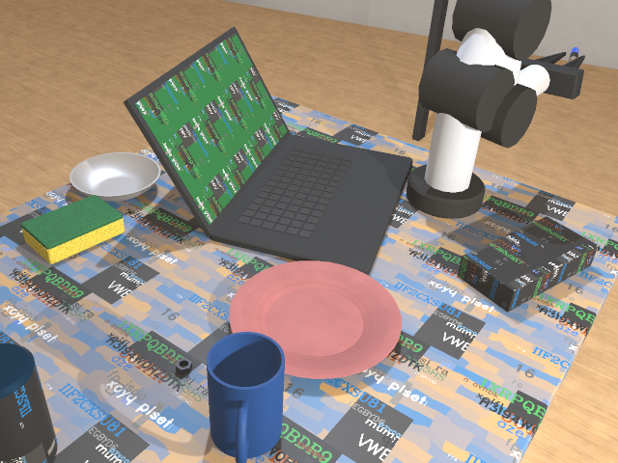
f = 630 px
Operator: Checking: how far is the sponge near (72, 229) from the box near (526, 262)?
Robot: 61.4 centimeters
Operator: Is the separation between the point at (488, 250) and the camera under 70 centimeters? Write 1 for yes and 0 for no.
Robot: 0
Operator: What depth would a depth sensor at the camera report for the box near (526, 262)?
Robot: 84.1 centimeters
